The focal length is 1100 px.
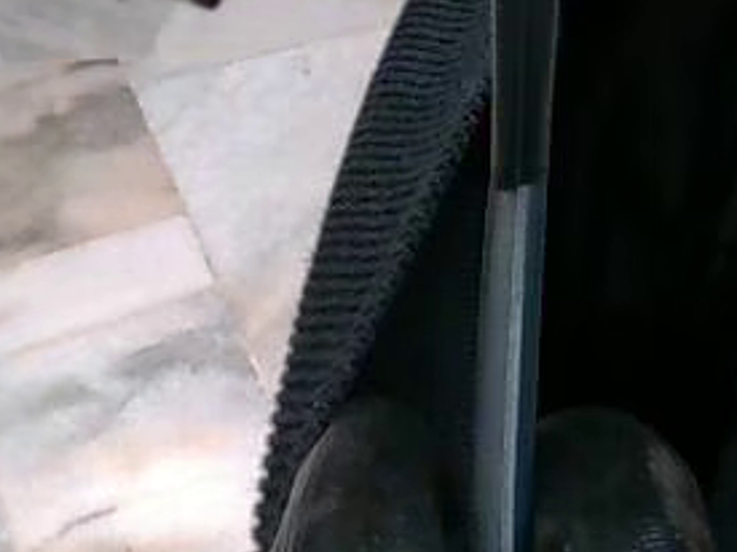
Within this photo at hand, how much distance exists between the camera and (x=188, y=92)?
131.6cm

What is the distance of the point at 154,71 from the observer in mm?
1351

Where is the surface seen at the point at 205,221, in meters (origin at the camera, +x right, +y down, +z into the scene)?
(-0.174, -0.058, 1.190)

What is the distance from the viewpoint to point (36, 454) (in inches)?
41.40

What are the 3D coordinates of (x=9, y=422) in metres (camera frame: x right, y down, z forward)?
(-0.357, 0.146, 1.080)

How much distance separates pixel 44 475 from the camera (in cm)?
103.5

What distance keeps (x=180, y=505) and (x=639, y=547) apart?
96.0cm

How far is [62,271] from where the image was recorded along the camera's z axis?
1.185 meters

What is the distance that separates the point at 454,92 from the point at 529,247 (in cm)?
2.3

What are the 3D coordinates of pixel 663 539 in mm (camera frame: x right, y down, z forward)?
(18, 16, 65)

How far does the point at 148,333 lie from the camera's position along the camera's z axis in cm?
111.1

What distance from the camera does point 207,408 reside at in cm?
104.4

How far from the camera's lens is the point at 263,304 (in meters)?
1.106

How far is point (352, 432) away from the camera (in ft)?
0.266
